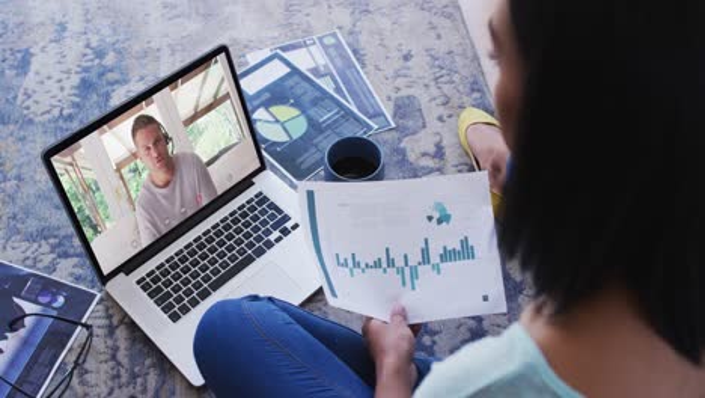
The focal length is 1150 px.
1. What depth would a depth sensor at the camera report for the laptop keyboard, in feet? Write numbers in words.
six feet
2. Estimate how far from the lens the black coffee mug is. I need it in feet. Write numbers in words.
six feet
3. Camera-to-laptop range, in feet? Write numbers in words.
six feet
4. distance from camera to pixel <127, 208>, in feet? Write numbers in words.
six feet
